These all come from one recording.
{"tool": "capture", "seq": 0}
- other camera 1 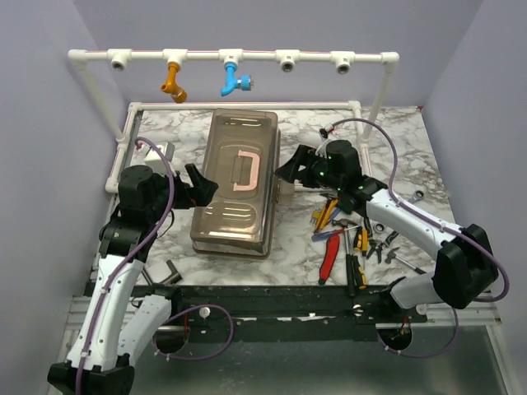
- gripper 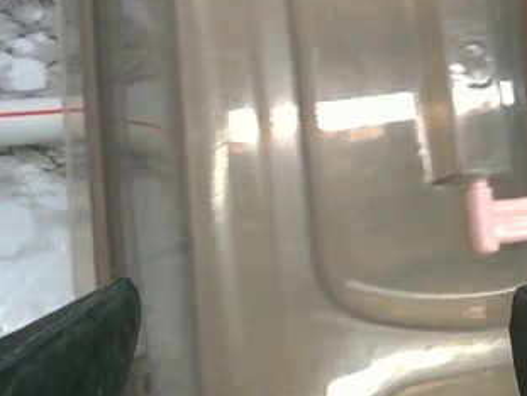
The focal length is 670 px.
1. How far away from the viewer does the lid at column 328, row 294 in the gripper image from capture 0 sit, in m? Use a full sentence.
The lid at column 328, row 294 in the gripper image from capture 0 has a depth from the camera of 0.190 m.
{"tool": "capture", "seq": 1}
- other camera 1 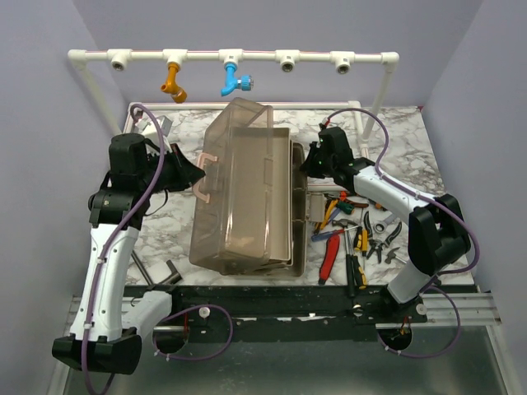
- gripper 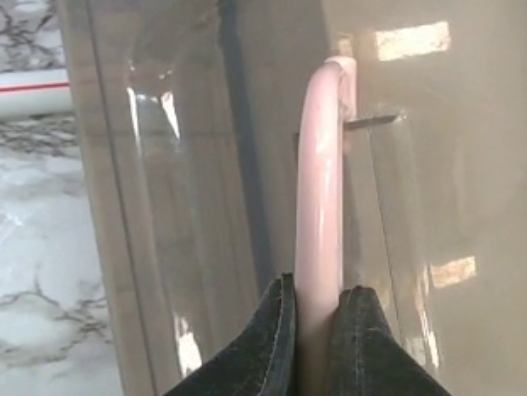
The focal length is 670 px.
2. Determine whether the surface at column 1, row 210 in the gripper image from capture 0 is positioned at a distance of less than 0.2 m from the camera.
no
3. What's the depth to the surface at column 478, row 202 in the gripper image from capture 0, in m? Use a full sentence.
Judging by eye, the surface at column 478, row 202 in the gripper image from capture 0 is 0.209 m from the camera.
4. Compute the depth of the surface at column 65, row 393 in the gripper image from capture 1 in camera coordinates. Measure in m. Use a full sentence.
The z-distance from the camera to the surface at column 65, row 393 in the gripper image from capture 1 is 0.400 m.
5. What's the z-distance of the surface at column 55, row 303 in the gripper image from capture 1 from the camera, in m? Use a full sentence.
Along the camera's viewing axis, the surface at column 55, row 303 in the gripper image from capture 1 is 0.407 m out.
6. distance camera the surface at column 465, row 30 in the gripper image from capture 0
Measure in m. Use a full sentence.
Seen from the camera, the surface at column 465, row 30 in the gripper image from capture 0 lies at a depth of 0.217 m.
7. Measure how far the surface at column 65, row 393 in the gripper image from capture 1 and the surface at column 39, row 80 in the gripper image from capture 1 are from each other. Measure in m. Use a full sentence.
The real-world distance between the surface at column 65, row 393 in the gripper image from capture 1 and the surface at column 39, row 80 in the gripper image from capture 1 is approximately 0.184 m.
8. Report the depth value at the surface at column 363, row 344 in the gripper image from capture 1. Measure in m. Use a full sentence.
The distance between the camera and the surface at column 363, row 344 in the gripper image from capture 1 comes out to 0.102 m.
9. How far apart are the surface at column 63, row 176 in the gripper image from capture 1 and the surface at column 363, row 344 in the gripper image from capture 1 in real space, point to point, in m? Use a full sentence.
The surface at column 63, row 176 in the gripper image from capture 1 and the surface at column 363, row 344 in the gripper image from capture 1 are 0.346 m apart.
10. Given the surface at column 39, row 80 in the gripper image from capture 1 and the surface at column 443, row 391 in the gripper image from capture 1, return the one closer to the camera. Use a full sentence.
Between the surface at column 443, row 391 in the gripper image from capture 1 and the surface at column 39, row 80 in the gripper image from capture 1, the nearer to the camera turns out to be the surface at column 443, row 391 in the gripper image from capture 1.
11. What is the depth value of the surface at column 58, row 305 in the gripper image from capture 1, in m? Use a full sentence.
The surface at column 58, row 305 in the gripper image from capture 1 is at a depth of 0.407 m.
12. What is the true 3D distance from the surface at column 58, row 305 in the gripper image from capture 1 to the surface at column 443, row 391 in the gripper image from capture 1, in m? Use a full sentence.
The surface at column 58, row 305 in the gripper image from capture 1 and the surface at column 443, row 391 in the gripper image from capture 1 sit about 0.356 m from each other.
